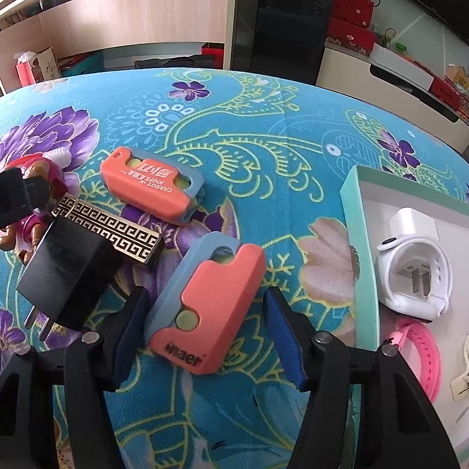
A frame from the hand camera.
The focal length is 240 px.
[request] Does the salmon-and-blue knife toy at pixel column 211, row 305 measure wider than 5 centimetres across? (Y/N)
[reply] N
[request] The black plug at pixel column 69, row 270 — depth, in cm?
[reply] Roughly 10.3 centimetres from the viewpoint.
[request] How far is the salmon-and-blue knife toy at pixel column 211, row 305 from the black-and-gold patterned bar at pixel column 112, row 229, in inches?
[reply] roughly 2.8 inches
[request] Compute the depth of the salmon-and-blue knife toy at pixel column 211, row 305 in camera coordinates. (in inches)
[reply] The depth is 3.9 inches.
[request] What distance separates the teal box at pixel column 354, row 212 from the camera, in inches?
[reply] It's about 5.2 inches away.
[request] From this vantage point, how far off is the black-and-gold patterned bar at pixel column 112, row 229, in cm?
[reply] Close to 13.0 centimetres.
